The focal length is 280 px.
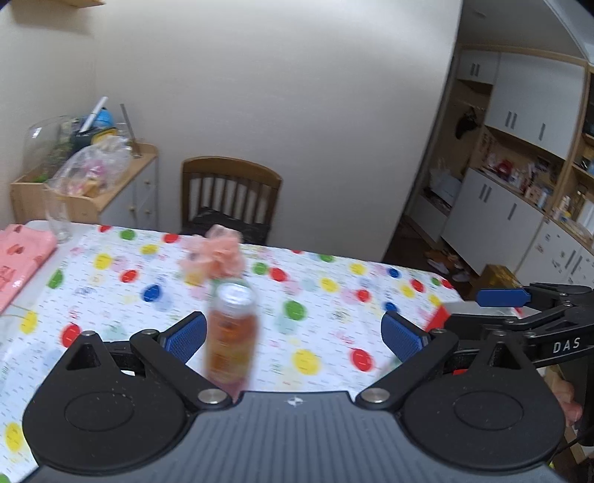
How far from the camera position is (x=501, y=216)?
183.9cm

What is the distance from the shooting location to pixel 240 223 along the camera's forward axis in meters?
1.221

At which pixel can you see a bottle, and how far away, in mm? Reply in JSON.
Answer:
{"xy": [232, 334], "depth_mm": 260}

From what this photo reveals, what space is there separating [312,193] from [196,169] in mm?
557

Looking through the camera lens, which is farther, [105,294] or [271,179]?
[271,179]

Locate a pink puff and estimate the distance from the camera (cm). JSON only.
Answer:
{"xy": [219, 256], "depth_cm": 49.7}

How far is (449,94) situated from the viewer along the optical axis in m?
2.392

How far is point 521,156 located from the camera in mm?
1849

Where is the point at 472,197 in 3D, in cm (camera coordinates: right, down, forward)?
(166.7, -46.9, 217.8)

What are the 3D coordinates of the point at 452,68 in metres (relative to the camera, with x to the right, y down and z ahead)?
(1.747, -1.971, 2.213)

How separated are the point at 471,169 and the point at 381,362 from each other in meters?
2.510

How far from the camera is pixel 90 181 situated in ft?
2.048

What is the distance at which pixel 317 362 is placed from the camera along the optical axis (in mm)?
427

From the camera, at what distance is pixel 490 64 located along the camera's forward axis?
5.677 ft

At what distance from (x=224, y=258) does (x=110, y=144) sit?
1.996 ft

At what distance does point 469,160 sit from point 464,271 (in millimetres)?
1098

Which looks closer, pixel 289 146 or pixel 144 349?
pixel 144 349

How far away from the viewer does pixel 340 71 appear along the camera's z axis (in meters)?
1.017

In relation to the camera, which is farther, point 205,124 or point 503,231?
point 503,231
